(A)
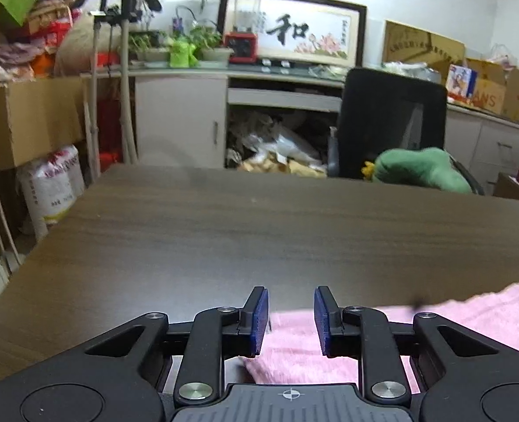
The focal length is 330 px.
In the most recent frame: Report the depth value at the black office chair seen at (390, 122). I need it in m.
approx. 1.174 metres

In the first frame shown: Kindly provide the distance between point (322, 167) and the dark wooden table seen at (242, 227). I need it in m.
approx. 1.166 metres

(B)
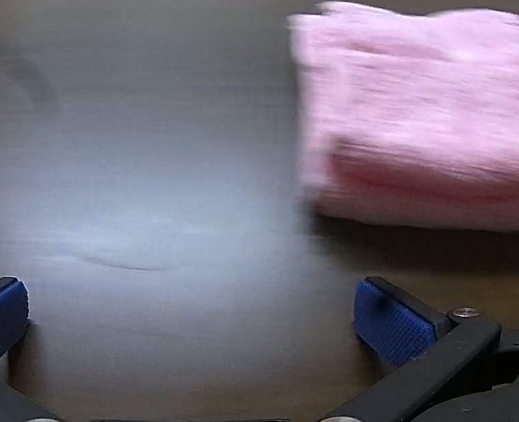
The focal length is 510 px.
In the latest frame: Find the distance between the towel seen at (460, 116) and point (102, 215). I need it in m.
approx. 0.148 metres

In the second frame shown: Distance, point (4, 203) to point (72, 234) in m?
approx. 0.034 metres

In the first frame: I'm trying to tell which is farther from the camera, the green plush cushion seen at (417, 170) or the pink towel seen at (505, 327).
the green plush cushion

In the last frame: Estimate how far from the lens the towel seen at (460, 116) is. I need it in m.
approx. 0.197 metres

